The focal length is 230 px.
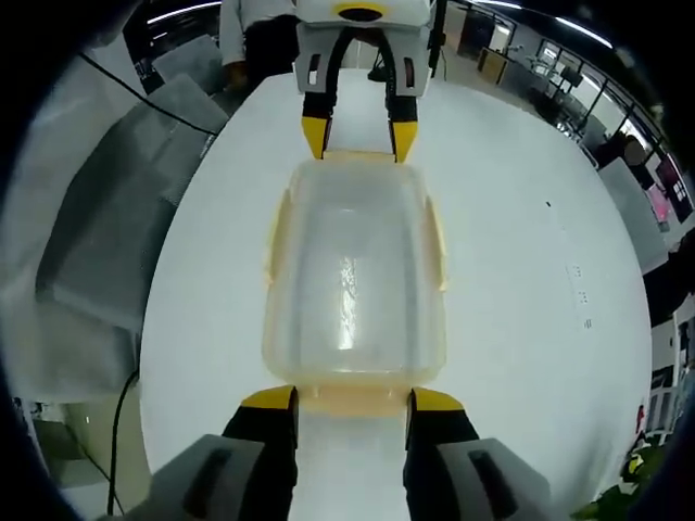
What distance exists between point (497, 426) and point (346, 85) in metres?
0.645

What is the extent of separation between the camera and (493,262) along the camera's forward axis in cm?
22.1

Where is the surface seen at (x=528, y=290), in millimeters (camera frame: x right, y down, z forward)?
(212, 15, 209)

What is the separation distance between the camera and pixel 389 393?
0.357 ft

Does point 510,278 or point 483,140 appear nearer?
point 510,278

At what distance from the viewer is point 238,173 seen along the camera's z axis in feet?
0.879

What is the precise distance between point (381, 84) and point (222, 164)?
0.404 meters

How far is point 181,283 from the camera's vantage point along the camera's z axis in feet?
0.684

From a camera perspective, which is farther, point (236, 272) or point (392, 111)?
point (236, 272)

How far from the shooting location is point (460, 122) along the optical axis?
33.3 cm

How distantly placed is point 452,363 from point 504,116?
2.026 feet

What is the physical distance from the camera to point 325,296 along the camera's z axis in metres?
0.187

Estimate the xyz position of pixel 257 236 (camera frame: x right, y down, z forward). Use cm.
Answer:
(-9.7, -4.4, 23.0)

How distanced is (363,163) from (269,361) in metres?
0.191

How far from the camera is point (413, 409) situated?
82 millimetres

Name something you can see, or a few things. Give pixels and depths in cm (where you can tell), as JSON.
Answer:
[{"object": "table", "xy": [206, 293], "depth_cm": 20.5}, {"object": "container", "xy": [353, 272], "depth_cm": 19.4}, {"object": "cable", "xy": [114, 435]}, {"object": "person", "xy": [256, 33]}]

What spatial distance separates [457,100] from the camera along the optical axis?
0.380 metres

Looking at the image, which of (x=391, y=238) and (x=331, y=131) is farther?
(x=331, y=131)
